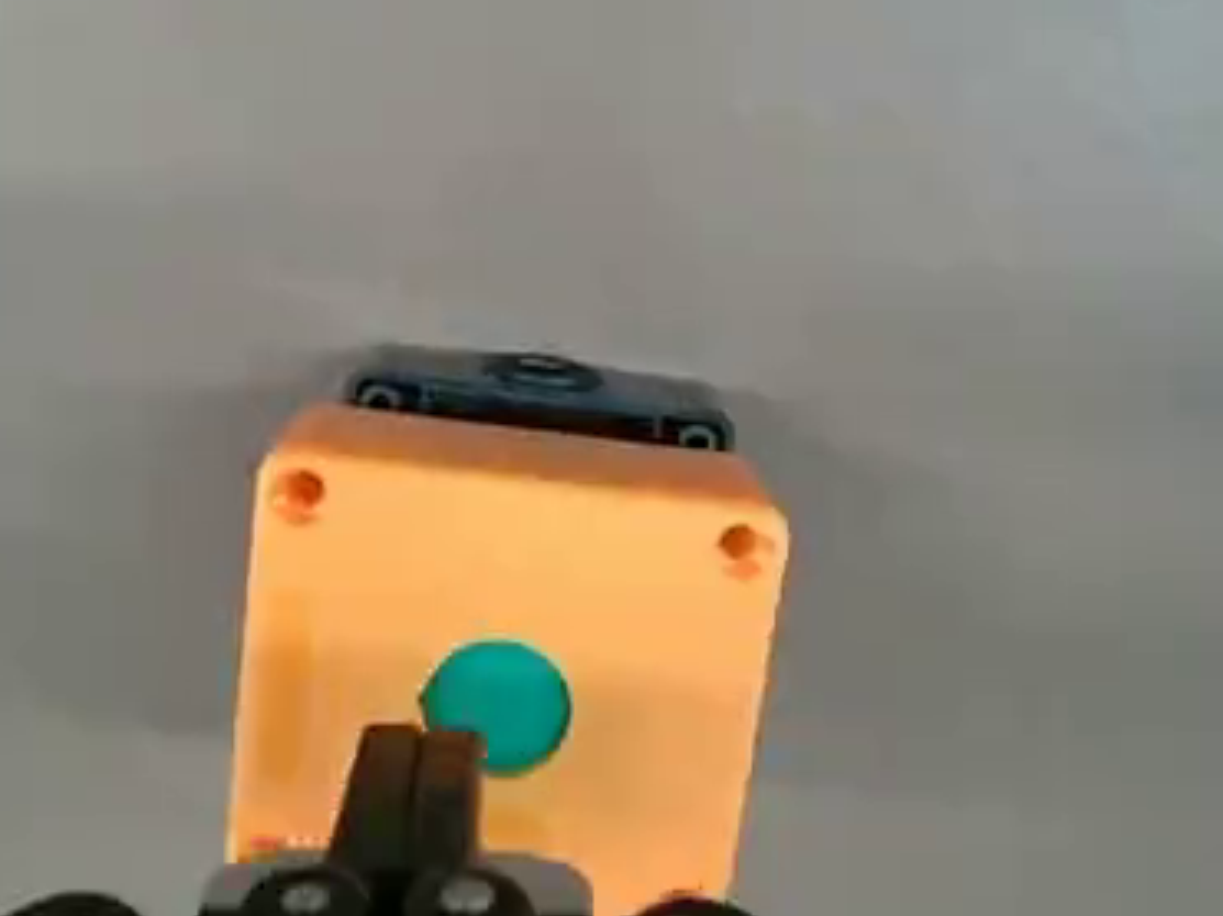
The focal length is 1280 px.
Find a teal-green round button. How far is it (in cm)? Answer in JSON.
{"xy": [499, 690], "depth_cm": 19.1}
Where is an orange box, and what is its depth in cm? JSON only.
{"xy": [410, 535], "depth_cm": 18.8}
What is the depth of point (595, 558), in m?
0.188
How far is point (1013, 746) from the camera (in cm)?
26.9
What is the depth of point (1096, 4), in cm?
24.2
